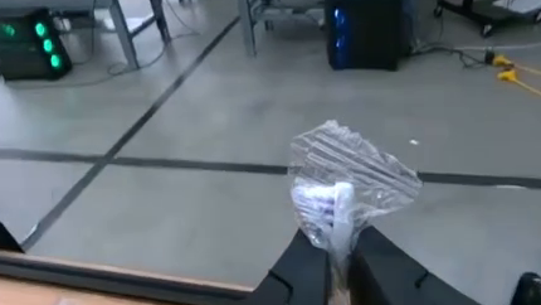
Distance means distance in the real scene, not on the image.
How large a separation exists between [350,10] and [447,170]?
1.234m

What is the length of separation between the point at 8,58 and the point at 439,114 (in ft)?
10.072

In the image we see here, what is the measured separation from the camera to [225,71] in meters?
2.967

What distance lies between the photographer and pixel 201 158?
7.016 feet

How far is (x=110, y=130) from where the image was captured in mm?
2484

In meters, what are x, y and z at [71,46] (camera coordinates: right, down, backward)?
(-1.579, -0.843, -3.402)

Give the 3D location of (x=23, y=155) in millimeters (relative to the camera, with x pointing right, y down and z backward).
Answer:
(-1375, 20, -2379)

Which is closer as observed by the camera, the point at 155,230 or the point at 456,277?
the point at 456,277

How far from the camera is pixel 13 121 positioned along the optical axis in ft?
8.970

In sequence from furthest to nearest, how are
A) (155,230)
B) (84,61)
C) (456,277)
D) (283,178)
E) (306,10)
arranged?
(84,61), (306,10), (283,178), (155,230), (456,277)

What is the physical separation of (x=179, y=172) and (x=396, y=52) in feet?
5.167

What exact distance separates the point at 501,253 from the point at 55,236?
1800mm

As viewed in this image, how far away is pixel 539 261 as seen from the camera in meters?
1.354

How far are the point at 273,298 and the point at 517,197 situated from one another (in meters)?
1.867

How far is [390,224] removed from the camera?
1.592m

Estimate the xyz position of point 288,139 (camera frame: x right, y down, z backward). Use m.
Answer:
(0.101, -0.069, -2.178)

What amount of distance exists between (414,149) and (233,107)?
3.672 ft

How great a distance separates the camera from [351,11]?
2.531m

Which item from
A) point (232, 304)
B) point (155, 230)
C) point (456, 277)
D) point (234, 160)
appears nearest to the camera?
point (232, 304)

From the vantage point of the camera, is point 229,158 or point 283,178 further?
point 229,158

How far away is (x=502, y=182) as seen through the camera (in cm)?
169.9

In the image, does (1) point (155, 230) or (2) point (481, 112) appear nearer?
(1) point (155, 230)

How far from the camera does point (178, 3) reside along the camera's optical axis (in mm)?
4453
